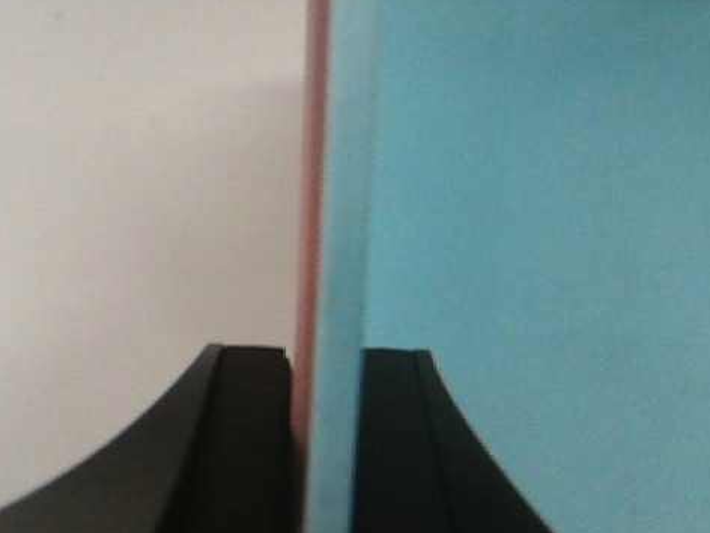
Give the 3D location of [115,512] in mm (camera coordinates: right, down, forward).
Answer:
(-22, 23, 68)

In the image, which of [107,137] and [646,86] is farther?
[107,137]

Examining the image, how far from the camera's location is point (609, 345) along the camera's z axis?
0.640ft

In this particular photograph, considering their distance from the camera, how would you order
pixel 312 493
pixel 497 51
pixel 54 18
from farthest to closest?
pixel 54 18 > pixel 497 51 > pixel 312 493

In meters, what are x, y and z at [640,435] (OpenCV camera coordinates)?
(0.073, 0.043, 0.200)

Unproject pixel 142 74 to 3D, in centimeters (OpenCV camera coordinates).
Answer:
(-7.9, -7.1, 26.9)

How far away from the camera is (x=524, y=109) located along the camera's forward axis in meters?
0.189

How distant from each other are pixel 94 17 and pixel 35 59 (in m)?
0.026

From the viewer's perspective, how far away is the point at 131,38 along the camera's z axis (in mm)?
268

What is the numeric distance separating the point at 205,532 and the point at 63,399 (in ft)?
0.739

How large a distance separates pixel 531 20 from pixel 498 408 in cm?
9.9

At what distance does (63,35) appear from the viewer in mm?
265

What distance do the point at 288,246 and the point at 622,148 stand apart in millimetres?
130

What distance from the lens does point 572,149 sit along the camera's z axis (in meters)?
0.191

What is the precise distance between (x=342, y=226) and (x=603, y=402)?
13.6 centimetres

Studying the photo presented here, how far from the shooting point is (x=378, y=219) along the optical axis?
0.199m

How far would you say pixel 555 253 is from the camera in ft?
0.630

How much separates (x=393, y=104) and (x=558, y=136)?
0.139 ft

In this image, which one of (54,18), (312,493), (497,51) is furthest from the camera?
(54,18)

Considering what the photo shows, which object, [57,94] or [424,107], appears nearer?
[424,107]

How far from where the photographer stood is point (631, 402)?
0.197 metres

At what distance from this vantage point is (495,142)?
189 mm

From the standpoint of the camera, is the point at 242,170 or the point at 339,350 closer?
the point at 339,350
